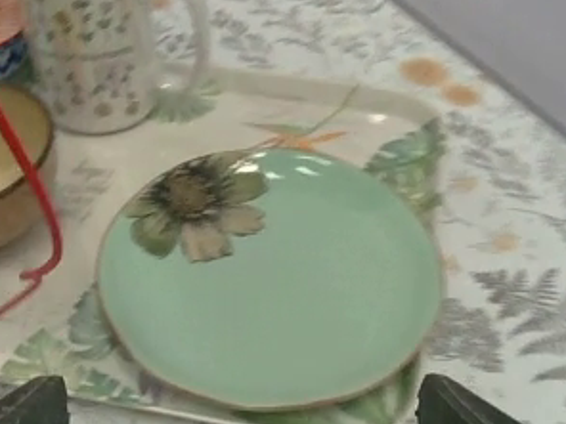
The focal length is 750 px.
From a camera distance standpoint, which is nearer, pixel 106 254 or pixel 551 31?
pixel 106 254

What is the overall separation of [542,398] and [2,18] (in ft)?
1.61

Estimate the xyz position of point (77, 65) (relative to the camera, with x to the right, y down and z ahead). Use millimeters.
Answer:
(-137, -97, 508)

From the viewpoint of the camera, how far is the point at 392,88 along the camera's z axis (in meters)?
0.61

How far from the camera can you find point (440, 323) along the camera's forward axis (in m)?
0.44

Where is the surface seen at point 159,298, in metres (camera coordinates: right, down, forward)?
(-0.071, 0.050, 0.427)

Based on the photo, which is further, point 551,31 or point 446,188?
point 551,31

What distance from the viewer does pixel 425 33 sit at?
0.68 m

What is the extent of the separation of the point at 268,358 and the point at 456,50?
39.3 centimetres

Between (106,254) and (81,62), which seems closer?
(106,254)

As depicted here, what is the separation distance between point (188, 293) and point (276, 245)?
2.55 inches

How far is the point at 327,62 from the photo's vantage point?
641mm

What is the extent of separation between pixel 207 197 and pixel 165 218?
0.106 feet

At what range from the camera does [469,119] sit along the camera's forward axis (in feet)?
1.93

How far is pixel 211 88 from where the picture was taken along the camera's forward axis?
23.48 inches

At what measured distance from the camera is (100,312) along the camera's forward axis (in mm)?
431

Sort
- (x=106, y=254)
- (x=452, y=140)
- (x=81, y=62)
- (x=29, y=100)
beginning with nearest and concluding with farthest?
(x=106, y=254), (x=29, y=100), (x=81, y=62), (x=452, y=140)

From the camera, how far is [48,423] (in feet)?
0.43

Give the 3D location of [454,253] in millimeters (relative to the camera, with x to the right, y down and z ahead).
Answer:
(108, 27, 483)

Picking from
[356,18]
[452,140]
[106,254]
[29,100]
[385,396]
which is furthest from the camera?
[356,18]

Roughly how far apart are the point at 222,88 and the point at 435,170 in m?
0.18

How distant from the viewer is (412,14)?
719mm

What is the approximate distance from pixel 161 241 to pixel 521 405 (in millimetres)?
227
